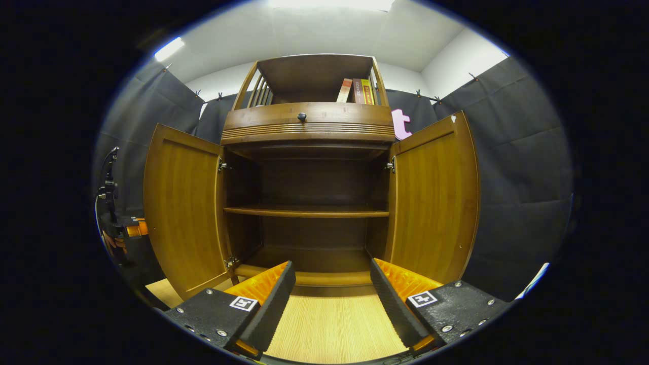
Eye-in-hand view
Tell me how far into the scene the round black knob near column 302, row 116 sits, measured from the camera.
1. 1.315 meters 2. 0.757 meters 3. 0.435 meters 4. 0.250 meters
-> 3
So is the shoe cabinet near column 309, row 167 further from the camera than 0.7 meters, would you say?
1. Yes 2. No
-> 1
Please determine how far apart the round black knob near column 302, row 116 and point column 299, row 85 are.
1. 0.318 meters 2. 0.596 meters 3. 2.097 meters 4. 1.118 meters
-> 2
